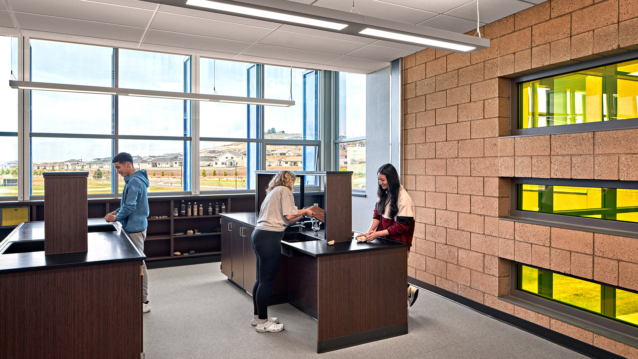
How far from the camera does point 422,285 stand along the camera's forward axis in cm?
487

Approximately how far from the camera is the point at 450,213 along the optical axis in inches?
175

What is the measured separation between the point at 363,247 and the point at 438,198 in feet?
5.50

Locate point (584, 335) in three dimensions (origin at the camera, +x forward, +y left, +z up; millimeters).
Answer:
(3106, -2053, -1207)

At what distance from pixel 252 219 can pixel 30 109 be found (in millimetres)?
3812

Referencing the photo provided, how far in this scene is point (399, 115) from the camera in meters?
5.18

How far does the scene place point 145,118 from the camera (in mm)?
6420

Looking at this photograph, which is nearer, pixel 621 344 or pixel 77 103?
pixel 621 344

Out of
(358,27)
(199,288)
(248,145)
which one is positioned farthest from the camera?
(248,145)

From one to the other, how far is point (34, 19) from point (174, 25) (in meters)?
1.29

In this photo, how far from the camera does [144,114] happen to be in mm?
6409

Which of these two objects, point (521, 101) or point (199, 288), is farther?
point (199, 288)

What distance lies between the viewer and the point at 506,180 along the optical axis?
3.87 m

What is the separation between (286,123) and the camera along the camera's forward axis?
300 inches

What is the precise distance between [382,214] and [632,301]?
2007 millimetres

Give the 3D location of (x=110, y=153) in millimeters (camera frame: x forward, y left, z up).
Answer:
(6271, 3269, 409)

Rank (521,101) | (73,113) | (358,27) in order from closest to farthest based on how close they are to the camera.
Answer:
(358,27)
(521,101)
(73,113)

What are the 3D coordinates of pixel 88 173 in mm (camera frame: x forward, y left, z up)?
(2745, 1583, 43)

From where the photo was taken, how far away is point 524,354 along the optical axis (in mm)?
3089

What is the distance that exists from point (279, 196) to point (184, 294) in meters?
2.10

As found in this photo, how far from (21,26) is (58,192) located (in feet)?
7.65

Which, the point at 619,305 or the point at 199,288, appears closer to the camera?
the point at 619,305

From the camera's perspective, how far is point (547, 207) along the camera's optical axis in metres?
3.59
